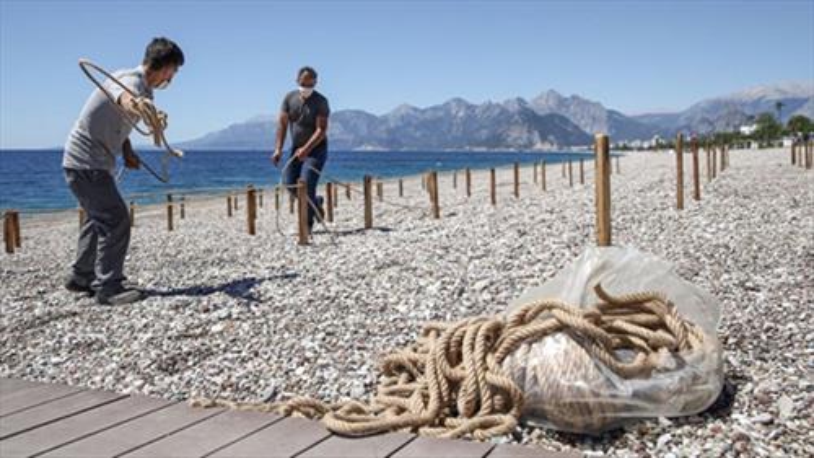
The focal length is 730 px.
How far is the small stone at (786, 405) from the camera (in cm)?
298.9
